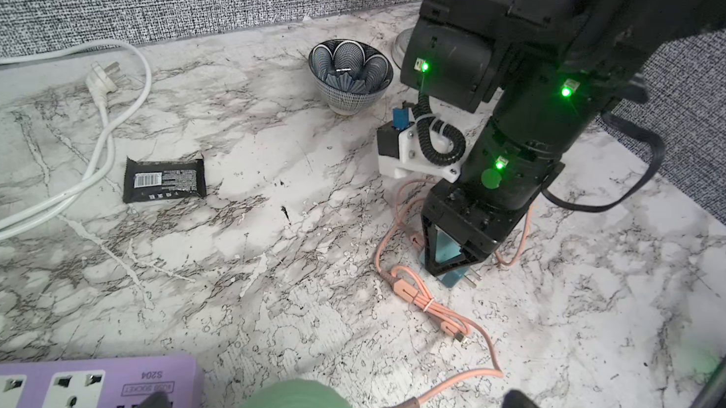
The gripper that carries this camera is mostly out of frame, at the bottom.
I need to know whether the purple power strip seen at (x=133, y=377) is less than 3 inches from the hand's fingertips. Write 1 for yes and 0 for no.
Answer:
0
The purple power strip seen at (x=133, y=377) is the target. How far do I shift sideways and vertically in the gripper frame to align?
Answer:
left 5.4 inches, then down 4.2 inches
